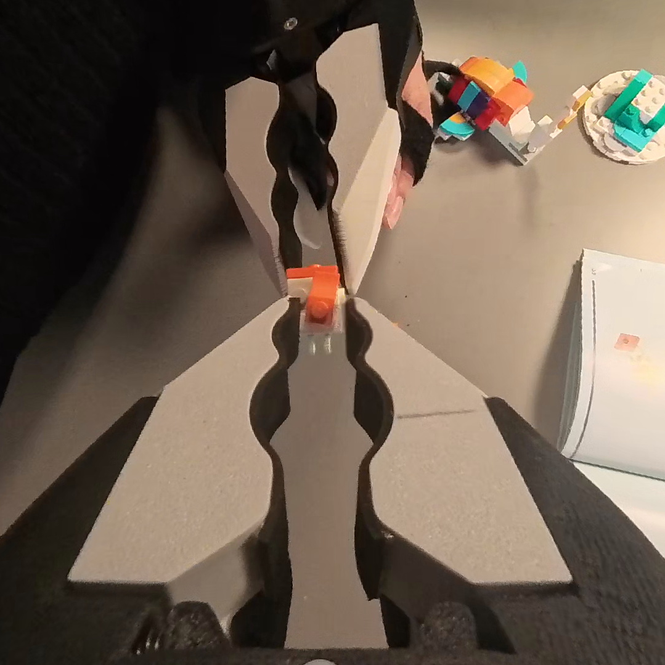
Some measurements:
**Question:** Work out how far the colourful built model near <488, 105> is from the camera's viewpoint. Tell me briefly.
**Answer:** Looking through the camera, the colourful built model near <488, 105> is about 305 mm away.

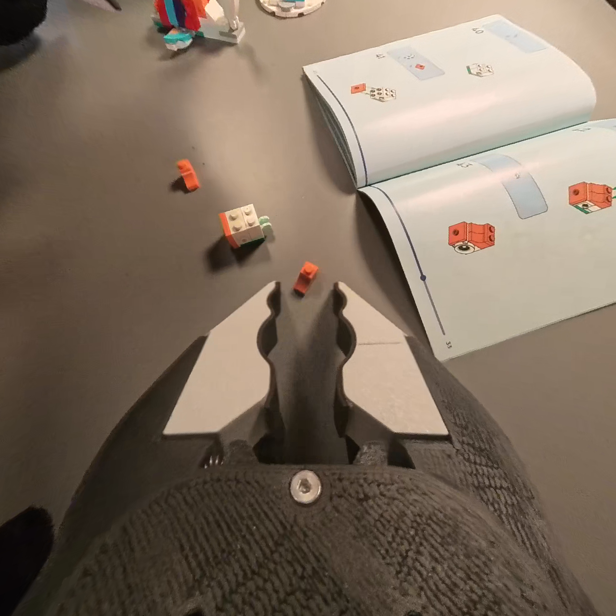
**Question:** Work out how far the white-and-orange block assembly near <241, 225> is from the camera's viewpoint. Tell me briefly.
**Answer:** Looking through the camera, the white-and-orange block assembly near <241, 225> is about 152 mm away.

